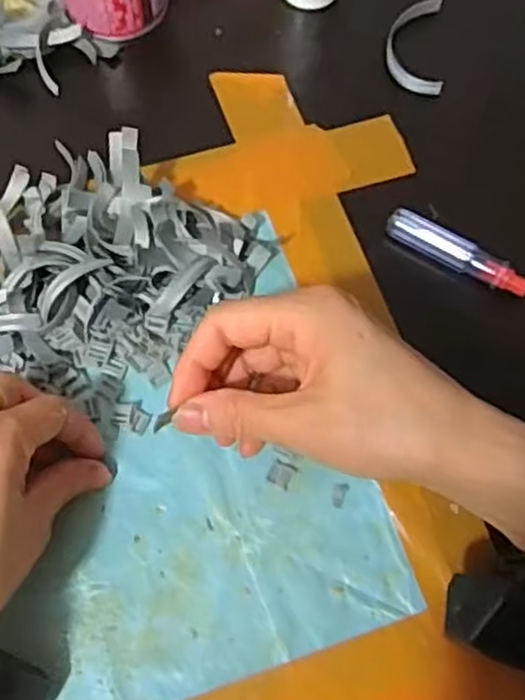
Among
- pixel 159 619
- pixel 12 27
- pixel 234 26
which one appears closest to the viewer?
pixel 159 619

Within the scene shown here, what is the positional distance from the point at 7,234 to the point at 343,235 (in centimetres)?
18.4

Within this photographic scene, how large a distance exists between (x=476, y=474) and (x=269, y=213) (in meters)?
0.20

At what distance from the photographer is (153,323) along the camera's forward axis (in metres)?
0.38

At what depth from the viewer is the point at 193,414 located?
0.31 m

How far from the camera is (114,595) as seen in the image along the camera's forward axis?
1.090ft

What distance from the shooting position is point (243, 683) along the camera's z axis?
0.32 metres

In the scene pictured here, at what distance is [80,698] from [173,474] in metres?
0.11

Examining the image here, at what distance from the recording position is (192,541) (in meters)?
0.34

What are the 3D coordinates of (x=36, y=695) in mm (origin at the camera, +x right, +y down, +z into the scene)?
(-99, 151, 298)

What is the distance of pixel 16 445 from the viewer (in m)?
0.28

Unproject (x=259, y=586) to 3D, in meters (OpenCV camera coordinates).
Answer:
(-0.001, 0.113, 0.337)

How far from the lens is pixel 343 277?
0.41 meters

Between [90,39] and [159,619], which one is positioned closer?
[159,619]

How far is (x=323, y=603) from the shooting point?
336mm

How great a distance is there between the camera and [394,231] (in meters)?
0.42

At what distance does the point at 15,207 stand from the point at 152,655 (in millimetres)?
256

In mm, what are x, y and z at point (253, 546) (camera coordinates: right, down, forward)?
(-5, 96, 344)

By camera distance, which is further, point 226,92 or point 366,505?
point 226,92

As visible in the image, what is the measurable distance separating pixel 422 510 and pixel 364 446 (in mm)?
98

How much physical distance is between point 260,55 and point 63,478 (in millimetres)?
324

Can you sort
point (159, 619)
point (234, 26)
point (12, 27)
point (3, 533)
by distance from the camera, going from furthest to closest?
point (234, 26) > point (12, 27) > point (159, 619) > point (3, 533)

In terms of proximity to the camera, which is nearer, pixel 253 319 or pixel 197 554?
pixel 253 319
